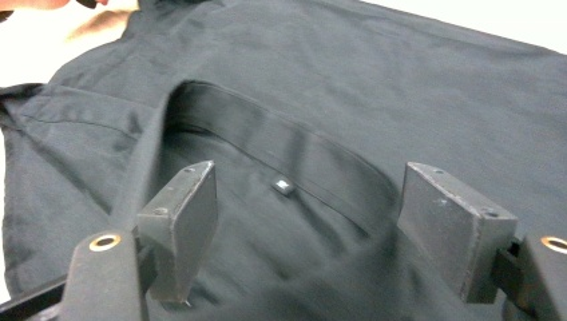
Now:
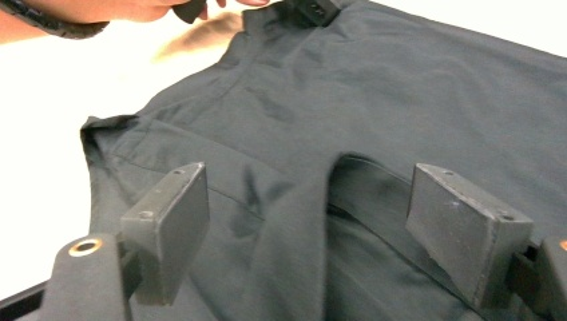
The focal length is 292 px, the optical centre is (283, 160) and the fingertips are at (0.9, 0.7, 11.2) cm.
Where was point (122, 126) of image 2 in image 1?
[28, 92]
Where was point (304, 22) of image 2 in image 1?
out of view
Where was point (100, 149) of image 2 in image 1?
[9, 112]
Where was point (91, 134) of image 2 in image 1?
[1, 102]
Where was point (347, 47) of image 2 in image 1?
[223, 13]
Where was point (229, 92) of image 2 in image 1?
[125, 59]
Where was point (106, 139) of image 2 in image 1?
[13, 104]
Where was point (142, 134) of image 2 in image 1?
[48, 97]
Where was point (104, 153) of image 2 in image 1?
[13, 114]
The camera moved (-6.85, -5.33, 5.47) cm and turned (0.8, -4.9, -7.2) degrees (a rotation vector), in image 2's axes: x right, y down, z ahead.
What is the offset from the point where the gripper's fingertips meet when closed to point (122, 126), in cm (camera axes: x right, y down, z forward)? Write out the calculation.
Same point in image 1: (28, 92)
Lens distortion: small
Without the rotation = (28, 92) rotated by (-0.8, 4.9, 7.2) degrees = (79, 73)
Shift in y = 73 − 126 = -53 px
Pixels from centre = 73 − 160 = -87 px
Depth = (focal length × move down − pixels from centre × move ahead) / shift = (292 × (-5.33) − (-87) × 5.47) / (-53) = (-1556.36 − (-475.89)) / (-53) = -1080.47 / (-53) = 20.4 cm
Right of the camera = (x − centre x) × depth / focal length = (122 − 283) × 20.4 / 292 = -11.2 cm
Down from the camera = (y − centre y) × depth / focal length = (126 − 160) × 20.4 / 292 = -2.4 cm
Offset = (right, down, depth) − fingertips = (-11.2, -2.4, 20.4) − (0.9, 0.7, 11.2) = (-12.1, -3.1, 9.2) cm
Is that point where the fingertips would close? no
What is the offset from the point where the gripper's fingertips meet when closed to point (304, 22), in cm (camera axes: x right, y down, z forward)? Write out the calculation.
Same point in image 1: out of view, so can't triangulate
Depth ≈ 26.1 cm
Right of the camera = (x − centre x) × depth / focal length = (304 − 283) × 26.1 / 292 = 1.9 cm
Down from the camera = (y − centre y) × depth / focal length = (22 − 160) × 26.1 / 292 = -12.3 cm
Offset = (right, down, depth) − fingertips = (1.9, -12.3, 26.1) − (0.9, 0.7, 11.2) = (1.0, -13.0, 14.9) cm
Is that point where the fingertips would close? no
